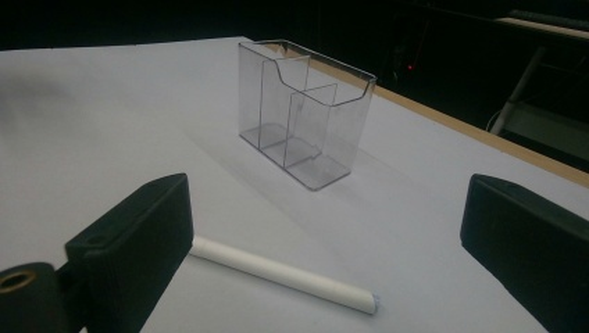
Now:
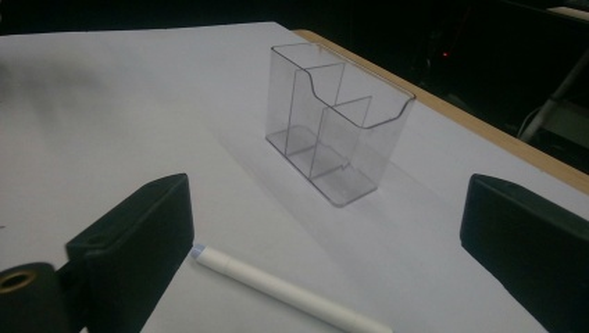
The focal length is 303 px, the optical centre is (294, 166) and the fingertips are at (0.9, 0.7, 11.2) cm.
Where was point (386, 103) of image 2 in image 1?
[350, 88]
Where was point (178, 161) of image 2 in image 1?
[152, 161]
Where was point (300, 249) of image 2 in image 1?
[279, 230]
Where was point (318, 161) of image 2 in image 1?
[291, 152]
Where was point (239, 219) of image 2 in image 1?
[216, 208]
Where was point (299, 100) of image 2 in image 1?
[268, 90]
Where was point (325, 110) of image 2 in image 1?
[294, 95]
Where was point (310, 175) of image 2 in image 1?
[284, 164]
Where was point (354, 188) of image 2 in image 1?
[328, 173]
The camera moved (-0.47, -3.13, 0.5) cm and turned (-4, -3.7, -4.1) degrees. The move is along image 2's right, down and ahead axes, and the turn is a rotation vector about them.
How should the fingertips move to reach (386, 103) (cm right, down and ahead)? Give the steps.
Same point in image 1: (350, 88)
Lens distortion: small
Corrected for the turn = (350, 88) rotated by (4, 3.7, 4.1) degrees = (378, 69)
Shift in y = 69 - 103 = -34 px
Pixels from centre = 69 - 166 = -97 px
Depth = (focal length * move down - pixels from centre * move ahead) / shift = (303 * (-3.13) - (-97) * 0.5) / (-34) = (-948.39 - (-48.5)) / (-34) = -899.89 / (-34) = 26.5 cm
Right of the camera: about 8.2 cm
Down from the camera: about -5.5 cm
Offset = (right, down, depth) - fingertips = (8.2, -5.5, 26.5) - (0.9, 0.7, 11.2) = (7.3, -6.2, 15.3) cm
Between the fingers? no
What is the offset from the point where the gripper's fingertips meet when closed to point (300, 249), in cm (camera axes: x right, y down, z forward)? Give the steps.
Same point in image 1: (279, 230)
Lens distortion: small
Corrected for the turn = (279, 230) rotated by (4, 3.7, 4.1) degrees = (295, 208)
Shift in y = 208 - 249 = -41 px
Pixels from centre = 208 - 166 = 42 px
Depth = (focal length * move down - pixels from centre * move ahead) / shift = (303 * (-3.13) - 42 * 0.5) / (-41) = (-948.39 - 21) / (-41) = -969.39 / (-41) = 23.6 cm
Right of the camera = (x - centre x) * depth / focal length = (300 - 294) * 23.6 / 303 = 0.5 cm
Down from the camera = (y - centre y) * depth / focal length = (249 - 166) * 23.6 / 303 = 6.5 cm
Offset = (right, down, depth) - fingertips = (0.5, 6.5, 23.6) - (0.9, 0.7, 11.2) = (-0.4, 5.8, 12.4) cm
Between the fingers? no
